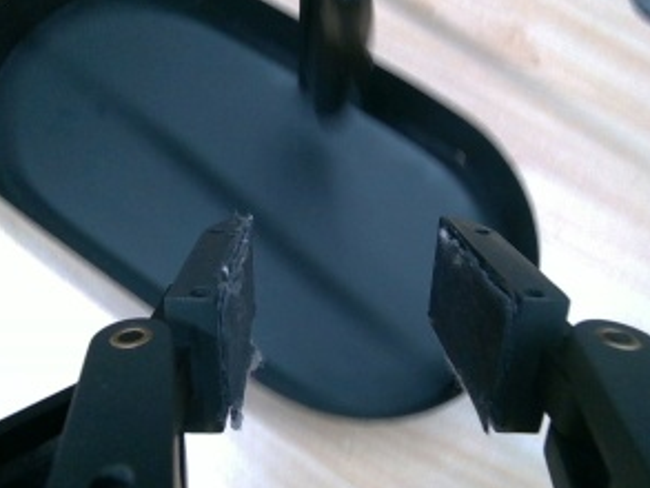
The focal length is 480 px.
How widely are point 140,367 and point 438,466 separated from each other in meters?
0.187

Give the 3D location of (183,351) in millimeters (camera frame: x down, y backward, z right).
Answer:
(16, -73, -22)

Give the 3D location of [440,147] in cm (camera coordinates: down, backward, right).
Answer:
(-5.0, -25.0, 5.9)

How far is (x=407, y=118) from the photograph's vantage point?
0.819ft

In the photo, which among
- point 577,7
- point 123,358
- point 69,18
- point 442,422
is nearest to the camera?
point 123,358

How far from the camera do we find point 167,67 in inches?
10.15

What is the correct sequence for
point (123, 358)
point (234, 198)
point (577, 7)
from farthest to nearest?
point (577, 7), point (234, 198), point (123, 358)

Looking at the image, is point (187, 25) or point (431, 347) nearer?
point (431, 347)

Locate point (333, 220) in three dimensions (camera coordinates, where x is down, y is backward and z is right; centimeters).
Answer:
(-1.2, -24.0, 0.4)

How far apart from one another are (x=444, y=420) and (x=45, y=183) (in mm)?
225

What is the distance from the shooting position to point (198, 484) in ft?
0.675

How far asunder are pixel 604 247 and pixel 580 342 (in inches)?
8.22

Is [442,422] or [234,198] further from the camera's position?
[234,198]

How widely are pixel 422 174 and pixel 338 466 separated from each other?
0.145 metres

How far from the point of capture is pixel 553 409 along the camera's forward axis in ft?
0.241

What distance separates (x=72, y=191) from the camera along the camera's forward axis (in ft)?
0.778

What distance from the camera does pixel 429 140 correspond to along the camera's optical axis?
251 millimetres

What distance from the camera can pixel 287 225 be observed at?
0.238 metres

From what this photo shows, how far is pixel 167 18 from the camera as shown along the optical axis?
0.266 meters

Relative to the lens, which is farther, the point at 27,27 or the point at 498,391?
the point at 27,27

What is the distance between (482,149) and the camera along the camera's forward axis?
233 mm

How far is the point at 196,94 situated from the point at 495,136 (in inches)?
6.40

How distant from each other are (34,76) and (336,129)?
0.166 meters
